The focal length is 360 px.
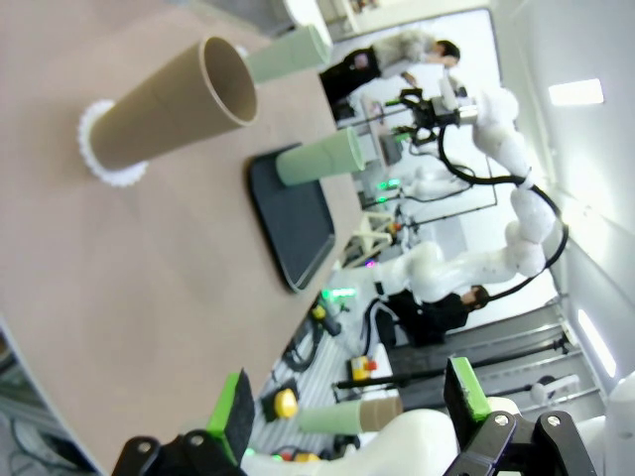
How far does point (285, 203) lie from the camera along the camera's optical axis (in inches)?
27.66

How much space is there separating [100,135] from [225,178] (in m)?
0.24

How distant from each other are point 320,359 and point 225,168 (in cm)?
70.5

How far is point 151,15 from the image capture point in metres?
0.41

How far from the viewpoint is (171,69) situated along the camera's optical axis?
247mm

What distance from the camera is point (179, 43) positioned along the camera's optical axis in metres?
0.46

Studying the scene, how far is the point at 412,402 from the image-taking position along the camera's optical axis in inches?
134.97

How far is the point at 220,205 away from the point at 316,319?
647 mm

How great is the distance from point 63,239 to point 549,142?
4315 mm

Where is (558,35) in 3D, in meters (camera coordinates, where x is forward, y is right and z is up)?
(2.308, 2.137, 1.855)

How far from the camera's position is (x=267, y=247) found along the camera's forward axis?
605 mm

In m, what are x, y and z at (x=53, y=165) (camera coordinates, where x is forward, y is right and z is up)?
(0.257, -0.238, 0.070)

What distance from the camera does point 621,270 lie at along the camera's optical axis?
2.46 m

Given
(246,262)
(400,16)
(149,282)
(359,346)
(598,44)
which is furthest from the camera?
(400,16)

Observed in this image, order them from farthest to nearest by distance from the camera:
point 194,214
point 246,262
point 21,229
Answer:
point 246,262, point 194,214, point 21,229

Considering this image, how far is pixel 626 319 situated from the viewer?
8.027 feet

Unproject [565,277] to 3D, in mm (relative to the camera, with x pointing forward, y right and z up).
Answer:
(3900, 3195, -435)

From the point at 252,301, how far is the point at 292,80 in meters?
0.65

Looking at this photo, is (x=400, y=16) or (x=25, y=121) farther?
(x=400, y=16)

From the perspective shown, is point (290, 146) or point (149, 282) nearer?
point (149, 282)

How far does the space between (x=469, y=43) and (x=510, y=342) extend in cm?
337.0

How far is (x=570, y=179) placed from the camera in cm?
312.4

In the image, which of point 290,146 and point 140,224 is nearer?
point 140,224
